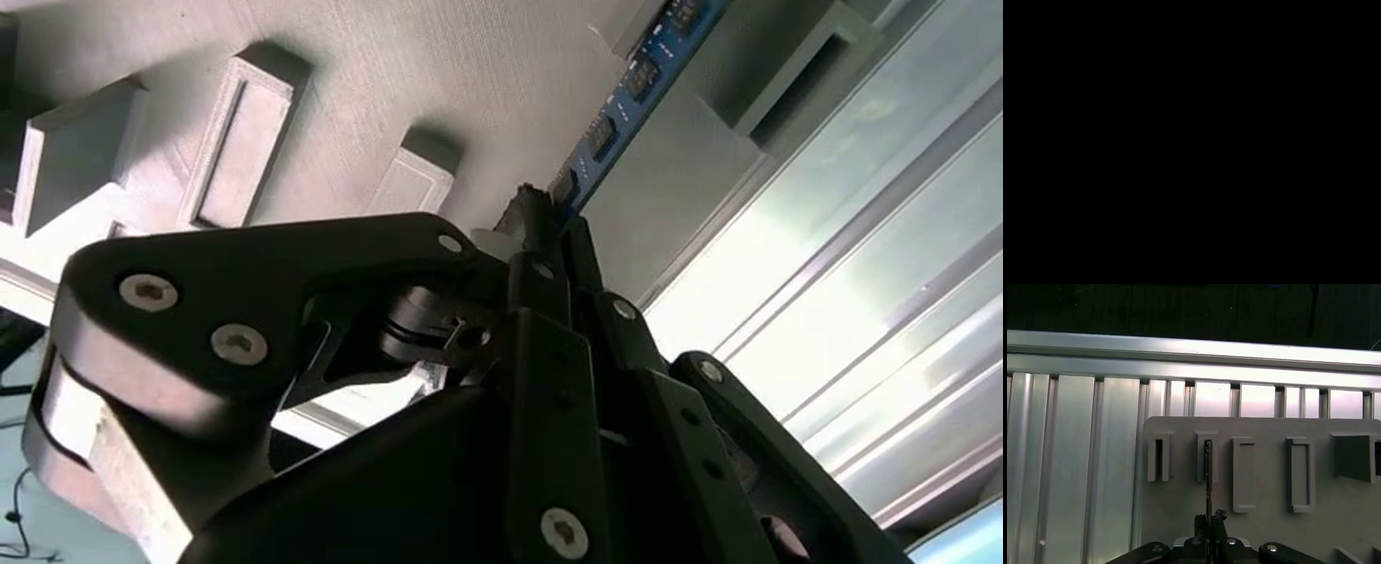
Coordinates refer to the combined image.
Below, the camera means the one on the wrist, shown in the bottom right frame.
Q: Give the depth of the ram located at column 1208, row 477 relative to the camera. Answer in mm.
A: approximately 161 mm
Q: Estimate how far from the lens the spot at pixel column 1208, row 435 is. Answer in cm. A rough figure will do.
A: approximately 17 cm
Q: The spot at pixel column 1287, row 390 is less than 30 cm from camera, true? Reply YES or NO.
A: YES
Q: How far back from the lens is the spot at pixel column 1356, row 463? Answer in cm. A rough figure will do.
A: approximately 17 cm
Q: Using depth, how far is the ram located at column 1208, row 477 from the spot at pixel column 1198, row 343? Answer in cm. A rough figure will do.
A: approximately 12 cm
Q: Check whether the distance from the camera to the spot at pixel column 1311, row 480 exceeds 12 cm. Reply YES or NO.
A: YES
